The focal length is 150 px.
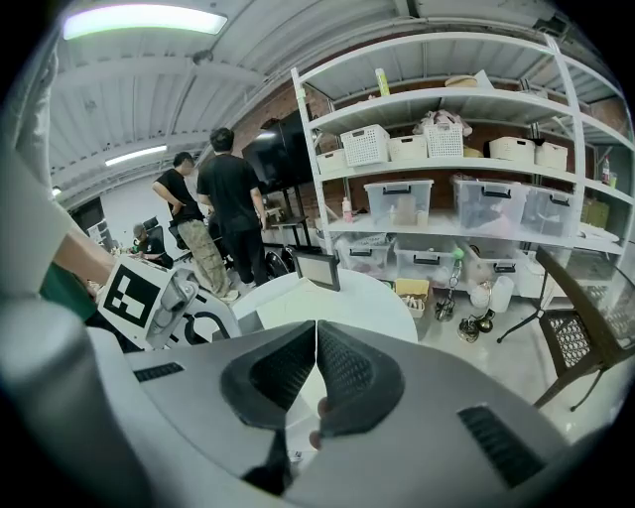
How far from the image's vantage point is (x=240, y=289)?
173.9cm

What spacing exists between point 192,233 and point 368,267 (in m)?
1.69

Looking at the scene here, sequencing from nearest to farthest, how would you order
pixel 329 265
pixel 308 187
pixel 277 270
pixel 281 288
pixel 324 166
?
1. pixel 329 265
2. pixel 281 288
3. pixel 324 166
4. pixel 277 270
5. pixel 308 187

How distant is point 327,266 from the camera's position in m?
0.40

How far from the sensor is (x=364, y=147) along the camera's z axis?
0.77 metres

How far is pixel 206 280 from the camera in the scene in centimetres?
162.0

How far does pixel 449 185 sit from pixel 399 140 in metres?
0.80

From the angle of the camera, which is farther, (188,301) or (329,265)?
(329,265)

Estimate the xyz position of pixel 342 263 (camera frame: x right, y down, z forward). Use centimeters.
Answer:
(21.1, 9.6, 128.8)

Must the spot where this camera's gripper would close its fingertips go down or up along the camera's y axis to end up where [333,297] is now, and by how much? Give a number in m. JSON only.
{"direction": "down", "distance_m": 0.042}

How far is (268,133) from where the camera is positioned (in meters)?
1.34

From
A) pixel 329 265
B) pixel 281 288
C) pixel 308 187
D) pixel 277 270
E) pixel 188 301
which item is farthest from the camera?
pixel 308 187

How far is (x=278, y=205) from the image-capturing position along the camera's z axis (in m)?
2.36

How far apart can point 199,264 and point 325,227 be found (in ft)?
4.98

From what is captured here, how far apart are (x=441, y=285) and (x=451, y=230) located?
402mm

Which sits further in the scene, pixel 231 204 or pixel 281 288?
pixel 231 204

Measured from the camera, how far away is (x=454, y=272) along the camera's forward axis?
0.79 m

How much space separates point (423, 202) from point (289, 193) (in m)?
1.78

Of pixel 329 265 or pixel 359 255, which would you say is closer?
pixel 329 265

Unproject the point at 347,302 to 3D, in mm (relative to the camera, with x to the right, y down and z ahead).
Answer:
(60, 102, 297)

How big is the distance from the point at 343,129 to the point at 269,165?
92.2cm

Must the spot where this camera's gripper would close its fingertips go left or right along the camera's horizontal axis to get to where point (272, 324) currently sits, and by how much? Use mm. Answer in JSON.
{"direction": "left", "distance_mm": 80}

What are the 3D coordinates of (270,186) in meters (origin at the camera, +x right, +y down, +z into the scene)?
(-0.598, -0.826, 1.733)

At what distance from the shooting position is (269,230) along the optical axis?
2.73 metres

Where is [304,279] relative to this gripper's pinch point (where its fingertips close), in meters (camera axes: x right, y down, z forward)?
(-0.028, 0.013, 0.258)

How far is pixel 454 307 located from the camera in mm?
866

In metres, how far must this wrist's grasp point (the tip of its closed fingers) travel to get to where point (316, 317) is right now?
0.18
